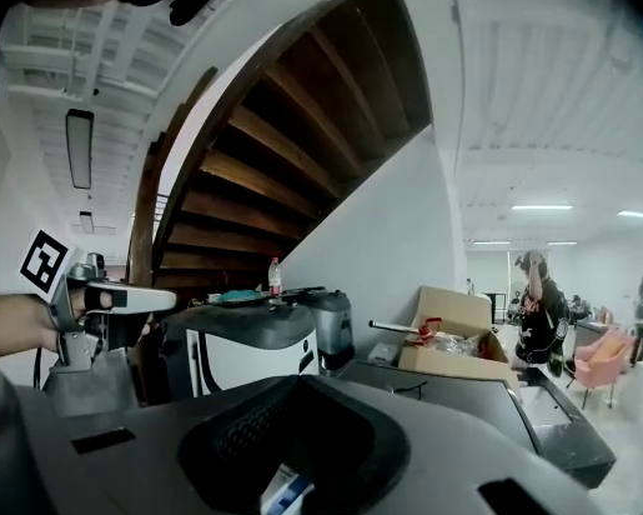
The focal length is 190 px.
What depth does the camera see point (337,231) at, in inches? around 70.7 inches
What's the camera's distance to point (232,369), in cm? around 51.9 centimetres
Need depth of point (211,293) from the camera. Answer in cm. around 174.5 centimetres
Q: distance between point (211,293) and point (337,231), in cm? around 143.0 centimetres
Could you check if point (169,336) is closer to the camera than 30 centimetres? no
